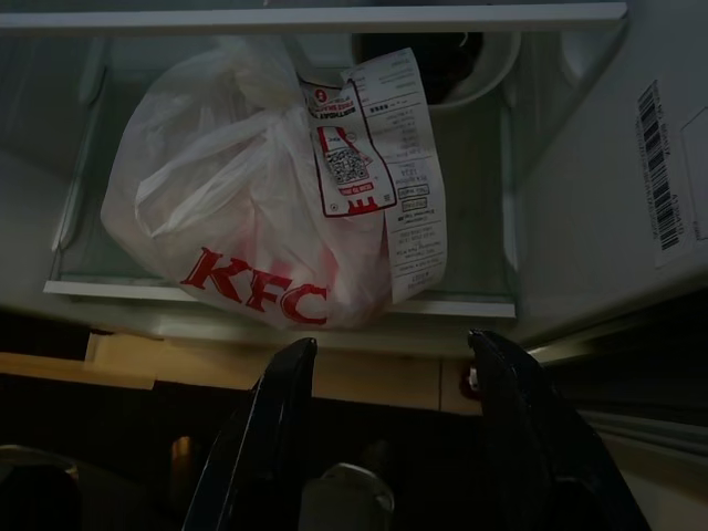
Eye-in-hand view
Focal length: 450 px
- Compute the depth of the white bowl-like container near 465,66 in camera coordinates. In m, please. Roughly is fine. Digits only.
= 0.40
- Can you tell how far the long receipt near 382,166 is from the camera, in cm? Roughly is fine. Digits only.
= 32
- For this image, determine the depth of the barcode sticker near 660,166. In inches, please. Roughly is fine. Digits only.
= 7
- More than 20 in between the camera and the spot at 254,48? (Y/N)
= N
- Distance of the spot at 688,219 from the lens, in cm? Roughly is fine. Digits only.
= 16
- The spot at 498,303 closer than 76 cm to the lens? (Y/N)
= Y
